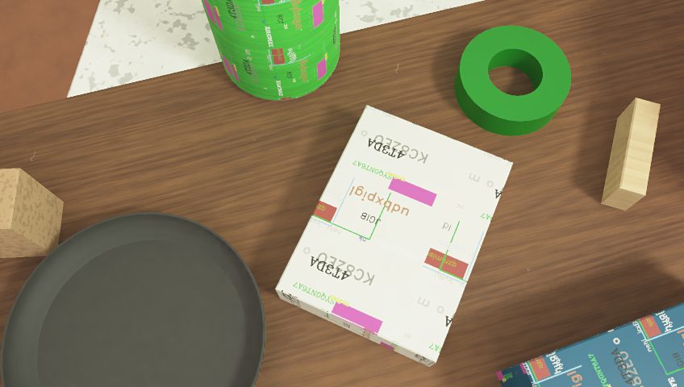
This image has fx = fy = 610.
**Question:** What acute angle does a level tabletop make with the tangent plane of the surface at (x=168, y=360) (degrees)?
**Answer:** 0 degrees.

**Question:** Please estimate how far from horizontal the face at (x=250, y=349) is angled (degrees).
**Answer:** 30 degrees.

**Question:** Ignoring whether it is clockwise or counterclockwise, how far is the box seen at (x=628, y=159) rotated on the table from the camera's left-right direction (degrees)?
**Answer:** 72 degrees.

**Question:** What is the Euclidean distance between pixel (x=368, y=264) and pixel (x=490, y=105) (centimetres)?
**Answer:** 12.0 centimetres.

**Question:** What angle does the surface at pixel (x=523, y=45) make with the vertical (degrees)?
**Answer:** 88 degrees.

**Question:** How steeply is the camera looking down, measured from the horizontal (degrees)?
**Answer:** 69 degrees.

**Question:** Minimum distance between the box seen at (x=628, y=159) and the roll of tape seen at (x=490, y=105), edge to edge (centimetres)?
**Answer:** 3.5 centimetres.

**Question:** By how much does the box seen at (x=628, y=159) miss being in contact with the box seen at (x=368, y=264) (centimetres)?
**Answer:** 5.7 centimetres.

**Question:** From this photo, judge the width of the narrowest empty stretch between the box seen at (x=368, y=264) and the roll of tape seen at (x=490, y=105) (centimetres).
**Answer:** 2.7 centimetres.

